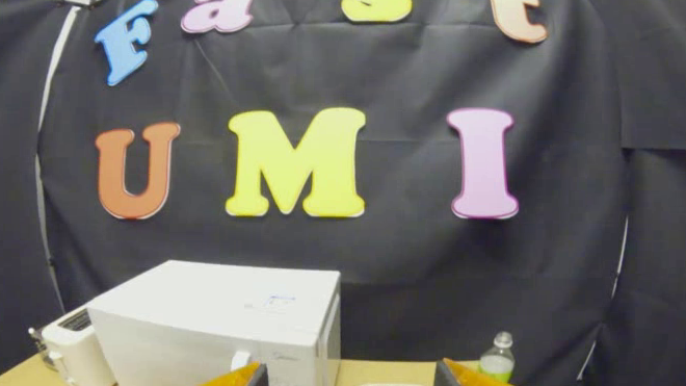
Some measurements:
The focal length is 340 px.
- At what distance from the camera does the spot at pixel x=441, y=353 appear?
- It's about 76.5 cm away.
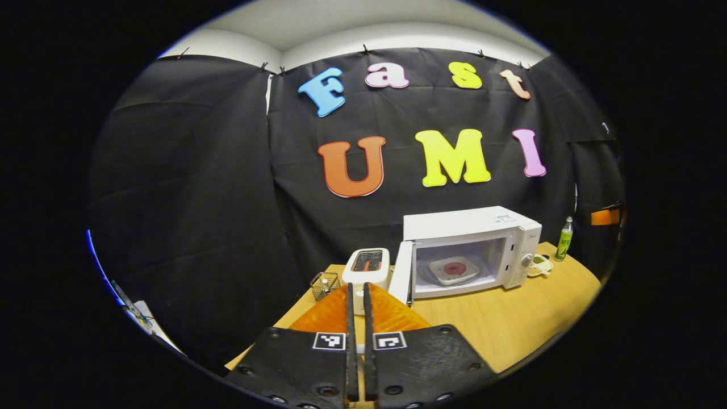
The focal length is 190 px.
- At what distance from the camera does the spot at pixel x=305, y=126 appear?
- It's about 77.5 cm away.
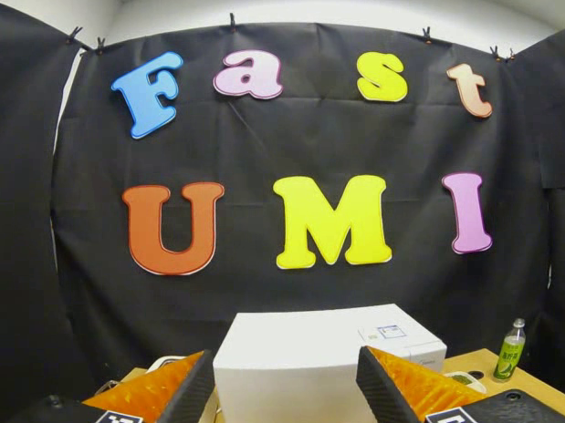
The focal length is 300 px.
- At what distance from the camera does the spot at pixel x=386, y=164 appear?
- It's about 83.5 cm away.
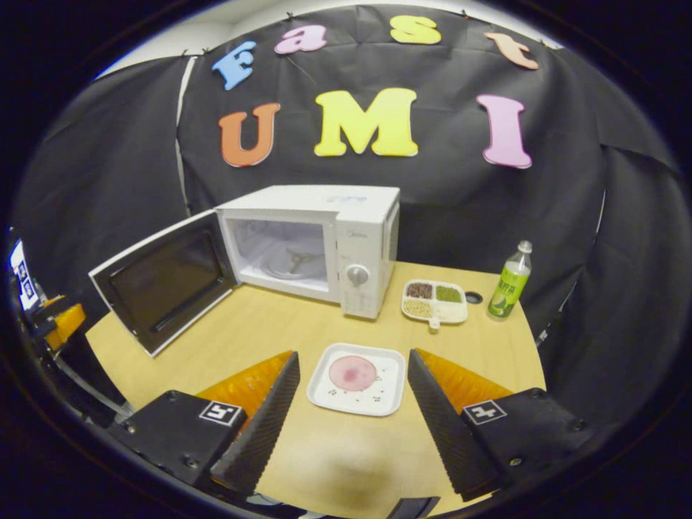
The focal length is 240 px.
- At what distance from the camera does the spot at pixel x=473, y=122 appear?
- It's about 52.1 cm away.
